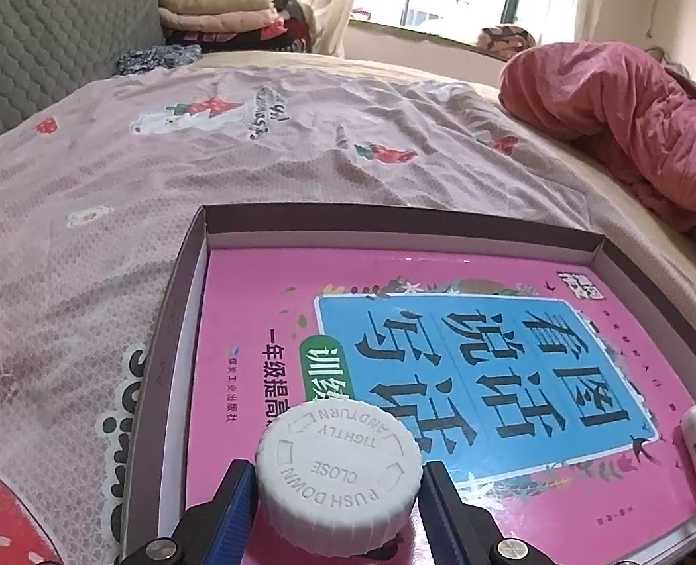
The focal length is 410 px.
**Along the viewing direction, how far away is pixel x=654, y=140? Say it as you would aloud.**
Sixty centimetres.

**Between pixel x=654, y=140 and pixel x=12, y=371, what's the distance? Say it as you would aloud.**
Ninety-four centimetres.

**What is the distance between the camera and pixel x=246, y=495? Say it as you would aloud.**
Nine centimetres.

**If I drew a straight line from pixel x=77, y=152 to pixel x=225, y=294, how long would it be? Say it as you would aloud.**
Thirty-three centimetres.

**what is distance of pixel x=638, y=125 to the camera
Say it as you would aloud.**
Sixty-four centimetres.

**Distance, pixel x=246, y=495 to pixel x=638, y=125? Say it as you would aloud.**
Ninety-one centimetres.

